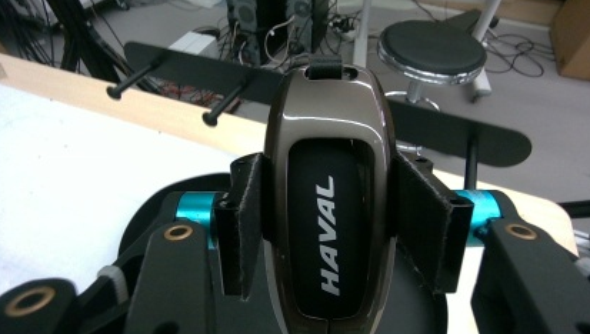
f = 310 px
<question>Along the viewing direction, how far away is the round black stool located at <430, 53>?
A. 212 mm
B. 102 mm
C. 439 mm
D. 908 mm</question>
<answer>D.</answer>
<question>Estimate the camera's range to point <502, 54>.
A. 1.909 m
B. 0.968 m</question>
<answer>A.</answer>
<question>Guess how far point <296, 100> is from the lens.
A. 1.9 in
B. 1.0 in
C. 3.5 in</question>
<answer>C.</answer>
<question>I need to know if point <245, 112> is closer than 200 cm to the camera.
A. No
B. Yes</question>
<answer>B.</answer>
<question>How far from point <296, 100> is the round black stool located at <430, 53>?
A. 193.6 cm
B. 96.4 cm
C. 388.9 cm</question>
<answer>B.</answer>
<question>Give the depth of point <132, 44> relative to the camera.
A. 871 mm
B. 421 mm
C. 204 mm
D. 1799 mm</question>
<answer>C.</answer>
